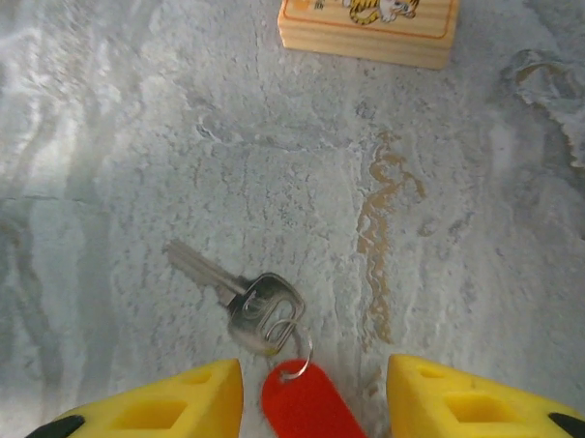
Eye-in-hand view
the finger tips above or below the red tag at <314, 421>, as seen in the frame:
above
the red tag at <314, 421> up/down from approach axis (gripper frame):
down by 27 mm
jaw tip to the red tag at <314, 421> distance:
29 mm
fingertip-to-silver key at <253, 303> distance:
39 mm
